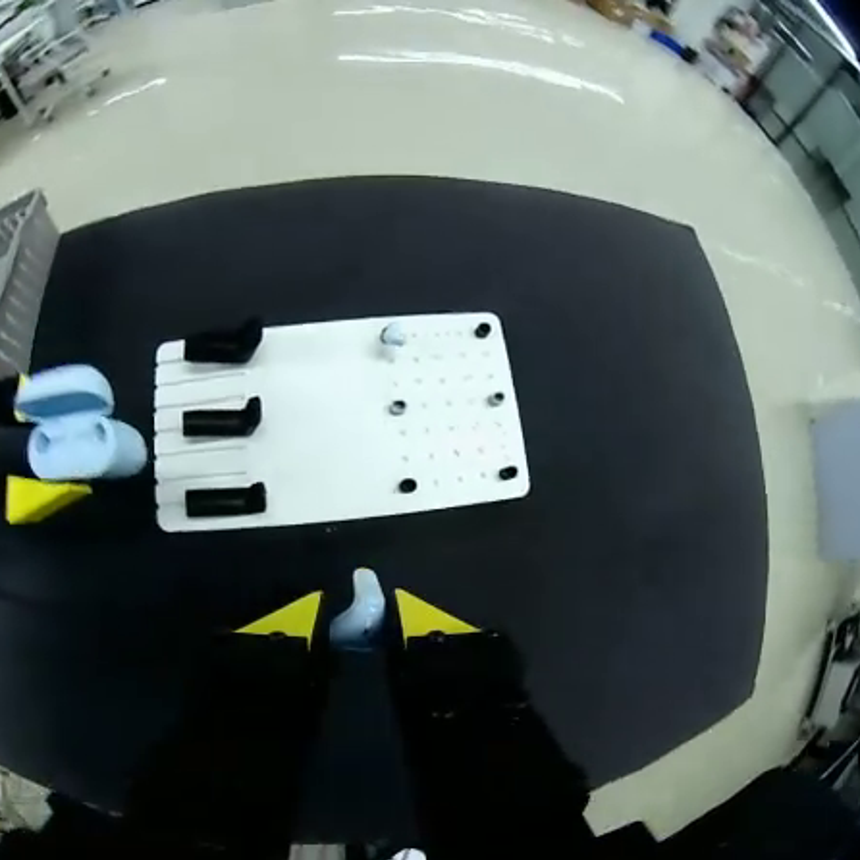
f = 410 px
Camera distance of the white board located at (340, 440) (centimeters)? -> 30.8
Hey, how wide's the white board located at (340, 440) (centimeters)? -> 15.9
